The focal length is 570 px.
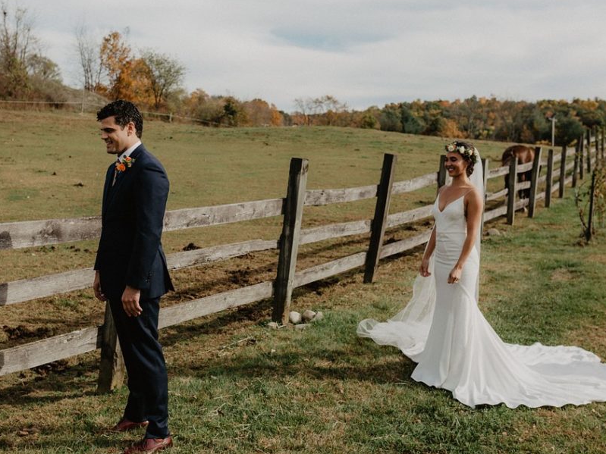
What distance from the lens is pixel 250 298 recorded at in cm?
624

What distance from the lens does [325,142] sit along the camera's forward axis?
113 ft

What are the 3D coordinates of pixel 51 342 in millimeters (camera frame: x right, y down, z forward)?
(-1918, 886, 4247)

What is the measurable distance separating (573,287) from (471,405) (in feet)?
14.8

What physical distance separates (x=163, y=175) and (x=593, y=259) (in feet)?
28.7

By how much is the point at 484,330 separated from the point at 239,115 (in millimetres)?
51900

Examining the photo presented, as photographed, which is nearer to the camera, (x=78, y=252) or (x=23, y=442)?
(x=23, y=442)

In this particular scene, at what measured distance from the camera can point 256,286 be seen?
6323 mm

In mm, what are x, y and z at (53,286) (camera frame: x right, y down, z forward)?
(-1919, 461, 4269)

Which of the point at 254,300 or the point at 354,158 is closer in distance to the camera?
the point at 254,300

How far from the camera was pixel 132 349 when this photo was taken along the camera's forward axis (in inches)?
147

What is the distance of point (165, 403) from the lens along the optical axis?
149 inches

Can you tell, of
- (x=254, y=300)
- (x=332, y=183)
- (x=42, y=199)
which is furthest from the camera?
(x=332, y=183)

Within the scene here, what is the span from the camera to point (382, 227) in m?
8.70

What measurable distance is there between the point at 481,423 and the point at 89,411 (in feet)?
9.87

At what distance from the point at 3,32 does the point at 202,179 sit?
165 feet

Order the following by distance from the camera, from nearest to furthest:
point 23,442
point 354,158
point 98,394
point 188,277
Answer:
point 23,442 → point 98,394 → point 188,277 → point 354,158

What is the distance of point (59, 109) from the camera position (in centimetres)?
4773

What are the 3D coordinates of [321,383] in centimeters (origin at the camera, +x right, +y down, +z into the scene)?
(16, 136, 496)

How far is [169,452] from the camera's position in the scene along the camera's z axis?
12.4 feet

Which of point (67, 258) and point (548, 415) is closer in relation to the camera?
point (548, 415)

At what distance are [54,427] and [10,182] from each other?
13765 millimetres

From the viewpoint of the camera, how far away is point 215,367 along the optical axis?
208 inches
